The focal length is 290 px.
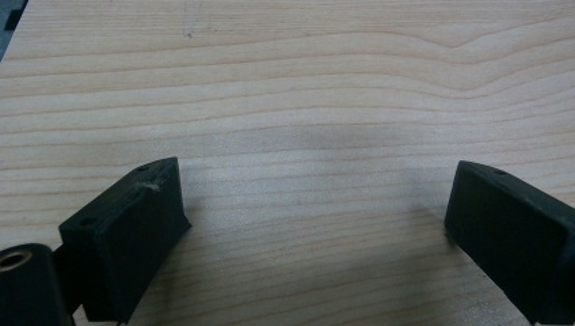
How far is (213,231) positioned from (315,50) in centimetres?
8.9

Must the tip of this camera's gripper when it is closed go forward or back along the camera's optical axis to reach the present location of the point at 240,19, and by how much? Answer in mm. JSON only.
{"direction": "forward", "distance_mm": 28}

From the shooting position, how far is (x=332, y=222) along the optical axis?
0.099m

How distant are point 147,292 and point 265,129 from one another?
0.067 meters

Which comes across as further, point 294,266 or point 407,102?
point 407,102

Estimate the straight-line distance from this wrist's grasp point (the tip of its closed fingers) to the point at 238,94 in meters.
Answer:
0.047

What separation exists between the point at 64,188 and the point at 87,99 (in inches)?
1.52

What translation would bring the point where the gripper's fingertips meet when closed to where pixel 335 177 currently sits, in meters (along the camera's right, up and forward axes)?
(0.007, 0.001, -0.007)

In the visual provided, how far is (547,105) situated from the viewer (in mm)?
119

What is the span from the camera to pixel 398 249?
3.73 inches

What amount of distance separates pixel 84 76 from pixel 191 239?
88 millimetres

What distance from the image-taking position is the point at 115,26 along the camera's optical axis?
0.138m

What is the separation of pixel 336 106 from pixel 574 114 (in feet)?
0.312

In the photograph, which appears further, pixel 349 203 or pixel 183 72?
pixel 183 72

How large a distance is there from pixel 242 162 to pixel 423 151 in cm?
6.8

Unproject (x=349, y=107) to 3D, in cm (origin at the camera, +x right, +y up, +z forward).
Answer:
(2.5, 2.2, 11.8)

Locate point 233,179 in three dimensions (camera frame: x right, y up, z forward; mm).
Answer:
(-19, -6, 105)

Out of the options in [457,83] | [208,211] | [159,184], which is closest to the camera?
[159,184]

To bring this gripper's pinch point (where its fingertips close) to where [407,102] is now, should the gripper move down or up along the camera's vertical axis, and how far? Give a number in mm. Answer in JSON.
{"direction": "up", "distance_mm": 31}

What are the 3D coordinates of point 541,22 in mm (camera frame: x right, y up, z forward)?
(122, 67, 140)

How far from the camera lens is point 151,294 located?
8.9 cm

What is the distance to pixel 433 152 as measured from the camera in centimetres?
11.0

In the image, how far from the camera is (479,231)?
0.076 meters

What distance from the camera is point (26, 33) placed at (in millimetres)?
135

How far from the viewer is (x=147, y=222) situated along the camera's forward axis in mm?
70

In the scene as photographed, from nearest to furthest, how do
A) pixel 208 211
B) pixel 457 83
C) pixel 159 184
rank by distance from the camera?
pixel 159 184, pixel 208 211, pixel 457 83

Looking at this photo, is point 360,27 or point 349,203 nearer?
point 349,203
